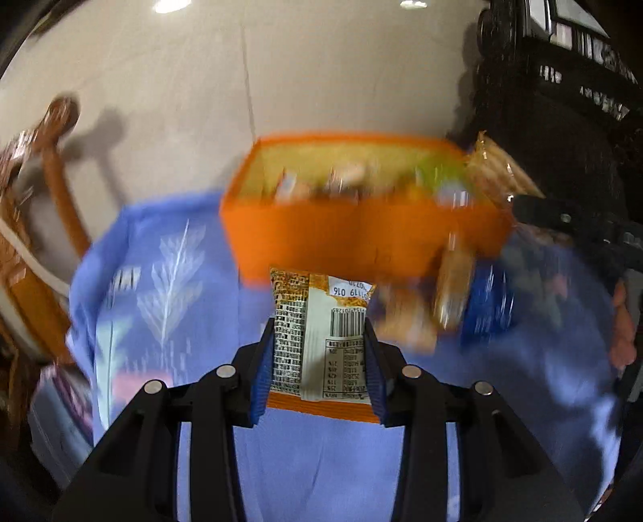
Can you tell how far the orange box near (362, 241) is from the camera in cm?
Roughly 23.5 centimeters.

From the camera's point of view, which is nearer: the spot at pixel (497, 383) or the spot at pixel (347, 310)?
The spot at pixel (347, 310).

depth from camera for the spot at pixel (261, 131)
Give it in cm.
Roughly 38.9 centimeters.

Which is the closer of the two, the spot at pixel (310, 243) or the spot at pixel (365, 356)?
The spot at pixel (365, 356).

